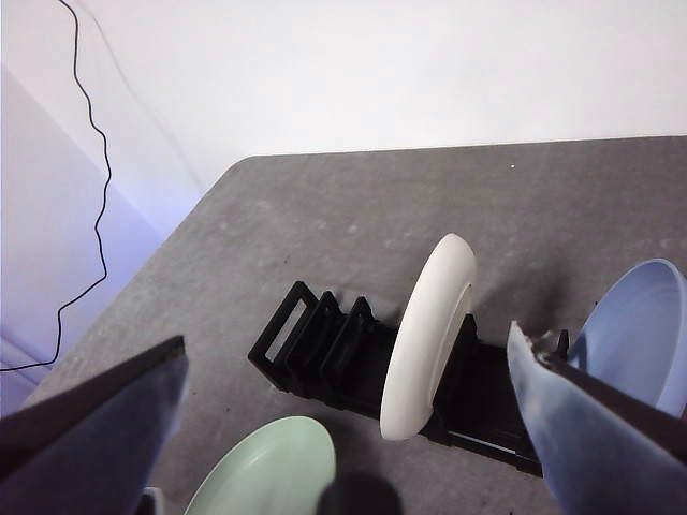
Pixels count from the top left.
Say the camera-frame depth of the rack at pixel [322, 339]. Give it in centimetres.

59.5 centimetres

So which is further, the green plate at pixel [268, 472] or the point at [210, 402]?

The point at [210, 402]

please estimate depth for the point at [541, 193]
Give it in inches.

26.2 inches

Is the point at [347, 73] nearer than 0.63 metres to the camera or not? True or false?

False

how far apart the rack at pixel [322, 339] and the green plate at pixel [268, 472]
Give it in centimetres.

54.0 centimetres

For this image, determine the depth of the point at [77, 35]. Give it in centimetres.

101.8 centimetres

